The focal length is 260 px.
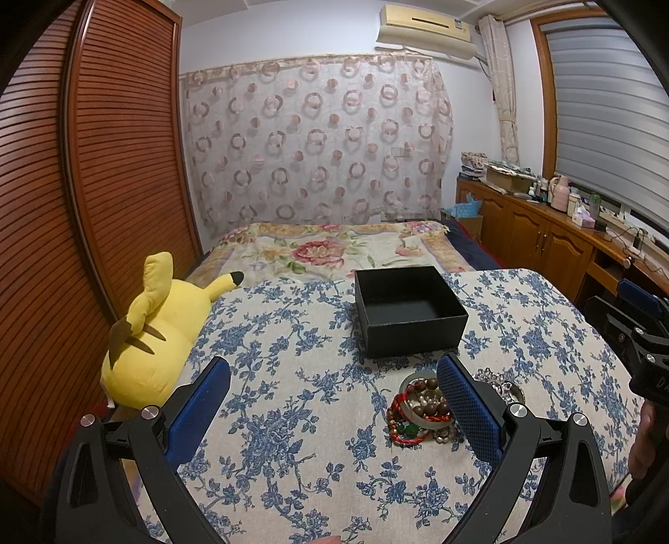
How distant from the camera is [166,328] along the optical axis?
0.520 m

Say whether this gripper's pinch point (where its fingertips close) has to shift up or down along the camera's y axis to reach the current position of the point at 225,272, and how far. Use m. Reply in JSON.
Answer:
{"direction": "up", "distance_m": 0.086}

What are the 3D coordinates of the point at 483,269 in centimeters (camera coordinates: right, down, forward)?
(69.3, -7.2, 104.9)

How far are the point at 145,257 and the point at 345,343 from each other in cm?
89.5

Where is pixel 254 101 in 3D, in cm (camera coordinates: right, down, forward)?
(-65.2, -149.2, 163.9)

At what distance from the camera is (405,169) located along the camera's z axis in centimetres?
201.8

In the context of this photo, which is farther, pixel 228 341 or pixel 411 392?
pixel 228 341

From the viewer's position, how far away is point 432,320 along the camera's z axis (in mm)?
281

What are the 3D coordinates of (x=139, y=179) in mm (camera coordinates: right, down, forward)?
(-752, -408, 722)

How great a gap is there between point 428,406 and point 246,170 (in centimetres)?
218.7

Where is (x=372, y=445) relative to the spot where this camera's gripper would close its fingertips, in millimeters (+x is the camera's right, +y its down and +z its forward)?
(37, 121, 82)

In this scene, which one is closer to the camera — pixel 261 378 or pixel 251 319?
pixel 261 378

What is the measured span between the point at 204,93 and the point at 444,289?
235.2 cm

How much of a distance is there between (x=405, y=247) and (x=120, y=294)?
1.272 meters

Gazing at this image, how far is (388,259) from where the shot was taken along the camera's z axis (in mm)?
1176

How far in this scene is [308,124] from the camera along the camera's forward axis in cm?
179.5

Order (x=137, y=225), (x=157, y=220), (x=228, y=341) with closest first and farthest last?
(x=228, y=341)
(x=137, y=225)
(x=157, y=220)

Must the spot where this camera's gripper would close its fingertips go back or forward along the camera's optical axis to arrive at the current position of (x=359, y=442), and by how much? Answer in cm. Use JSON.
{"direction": "forward", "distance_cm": 8.5}

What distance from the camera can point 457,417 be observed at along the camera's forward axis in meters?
0.085

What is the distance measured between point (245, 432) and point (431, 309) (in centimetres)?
31.3

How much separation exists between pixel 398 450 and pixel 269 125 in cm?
221.3

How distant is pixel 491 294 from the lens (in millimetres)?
407

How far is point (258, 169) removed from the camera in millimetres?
1944

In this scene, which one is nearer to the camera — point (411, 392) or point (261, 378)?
point (411, 392)

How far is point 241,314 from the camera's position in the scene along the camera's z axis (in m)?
0.402

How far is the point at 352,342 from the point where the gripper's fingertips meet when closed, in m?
0.213

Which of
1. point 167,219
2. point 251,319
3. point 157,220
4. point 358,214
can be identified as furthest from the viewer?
point 358,214
